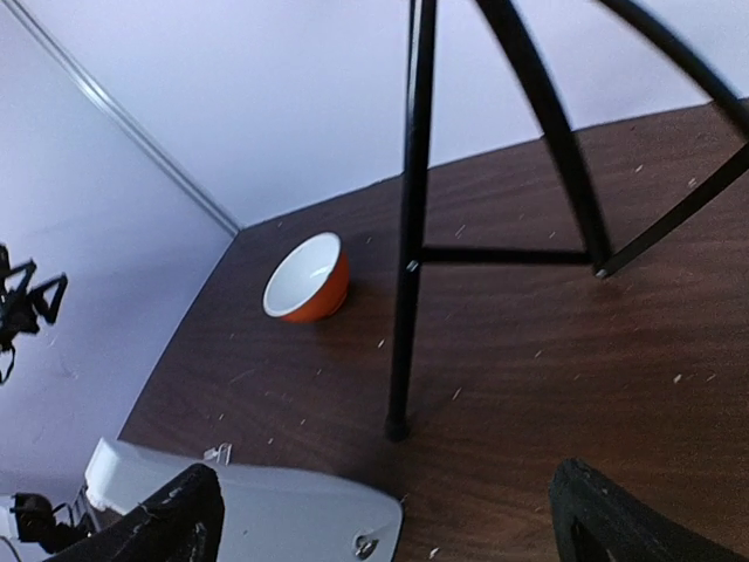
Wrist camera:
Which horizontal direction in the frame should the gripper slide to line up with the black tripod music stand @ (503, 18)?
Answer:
Right.
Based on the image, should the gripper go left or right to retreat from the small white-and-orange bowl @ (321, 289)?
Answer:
Right.
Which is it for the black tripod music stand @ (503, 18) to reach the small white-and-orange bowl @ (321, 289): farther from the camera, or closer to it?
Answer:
Farther.
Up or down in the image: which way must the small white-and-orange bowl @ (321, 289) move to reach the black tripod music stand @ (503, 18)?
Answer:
Up.
